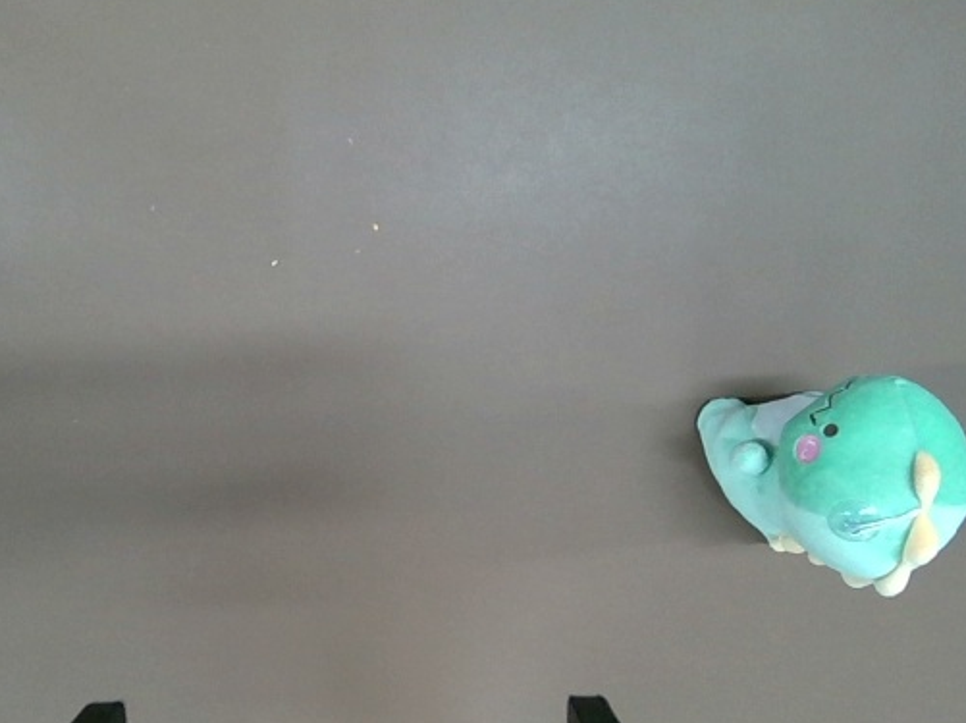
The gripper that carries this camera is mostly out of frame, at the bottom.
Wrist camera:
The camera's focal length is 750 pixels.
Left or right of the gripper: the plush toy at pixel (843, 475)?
Right.

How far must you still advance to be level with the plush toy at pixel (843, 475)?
~10.8 inches.

